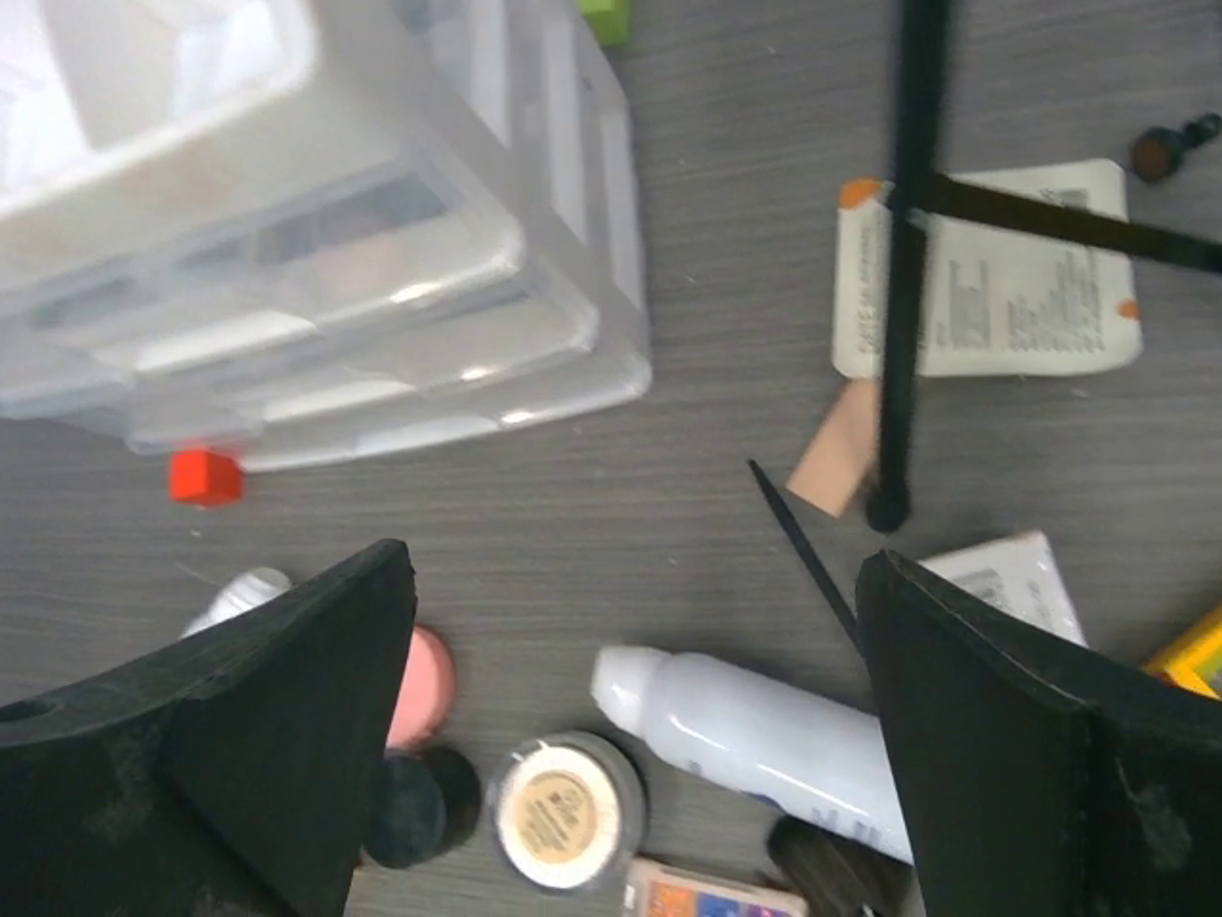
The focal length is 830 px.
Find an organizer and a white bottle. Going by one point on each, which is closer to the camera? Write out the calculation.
Organizer: pixel (245, 220), depth ≈ 21.3 cm
White bottle: pixel (751, 734), depth ≈ 29.6 cm
Depths: 21.3 < 29.6
Closer to the camera: organizer
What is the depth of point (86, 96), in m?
0.198
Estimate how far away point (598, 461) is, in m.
0.382
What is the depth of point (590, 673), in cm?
36.1
